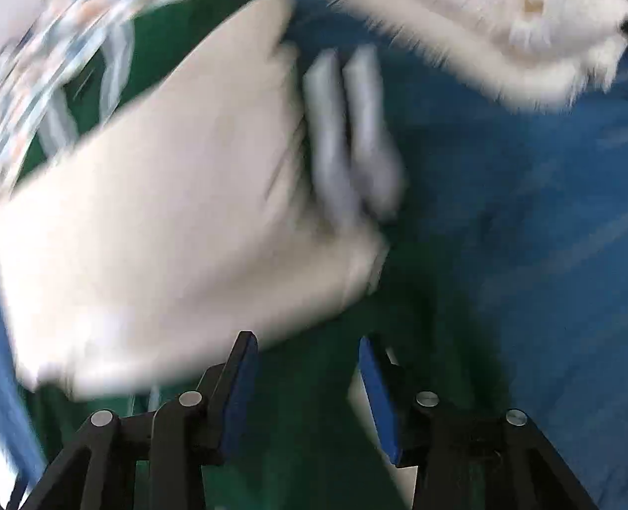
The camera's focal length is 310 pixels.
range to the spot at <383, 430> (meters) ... 0.070
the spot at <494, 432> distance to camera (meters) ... 0.058
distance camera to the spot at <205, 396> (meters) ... 0.074
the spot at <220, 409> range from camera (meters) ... 0.070
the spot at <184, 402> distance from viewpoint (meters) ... 0.068
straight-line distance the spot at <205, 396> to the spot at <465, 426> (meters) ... 0.069
